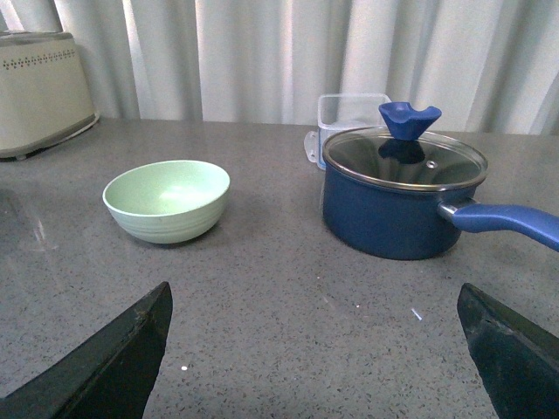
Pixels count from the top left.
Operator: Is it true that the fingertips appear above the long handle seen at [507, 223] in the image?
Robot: No.
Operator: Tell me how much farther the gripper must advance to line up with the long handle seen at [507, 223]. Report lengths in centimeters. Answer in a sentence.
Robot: Looking down the gripper's axis, the fingertips are behind the long handle seen at [507, 223] by 14.5 cm.
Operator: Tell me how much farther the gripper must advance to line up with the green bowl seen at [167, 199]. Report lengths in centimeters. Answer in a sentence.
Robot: Looking down the gripper's axis, the fingertips are behind the green bowl seen at [167, 199] by 31.2 cm.
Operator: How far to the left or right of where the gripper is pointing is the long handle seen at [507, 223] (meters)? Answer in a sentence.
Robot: The lateral shift required before the jaws line up with the long handle seen at [507, 223] is 0.162 m right.
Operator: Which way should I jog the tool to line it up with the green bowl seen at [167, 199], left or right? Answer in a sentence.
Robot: Measured against the claw, the green bowl seen at [167, 199] lies left.
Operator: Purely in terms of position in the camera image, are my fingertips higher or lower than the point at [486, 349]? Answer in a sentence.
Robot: In the camera image, the fingertips appear higher than the point at [486, 349].
